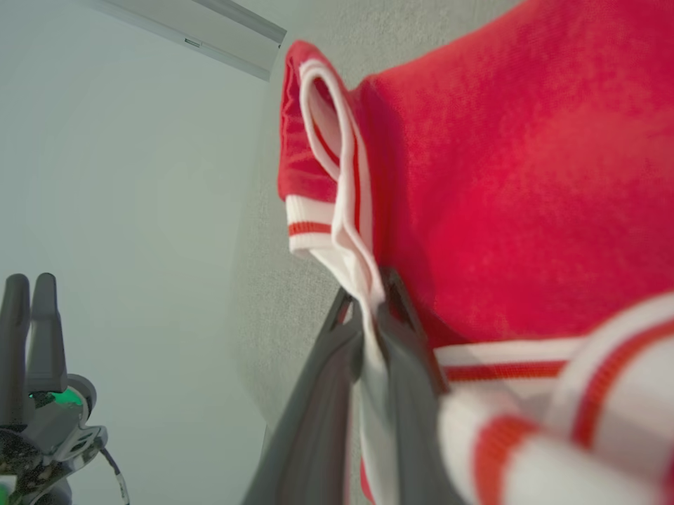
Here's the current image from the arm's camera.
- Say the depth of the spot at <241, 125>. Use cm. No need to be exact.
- Looks like 84 centimetres.
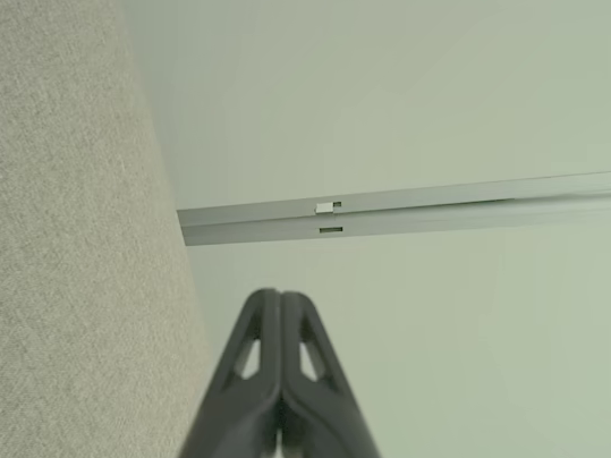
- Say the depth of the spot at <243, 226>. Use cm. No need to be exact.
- Looks like 79 centimetres.
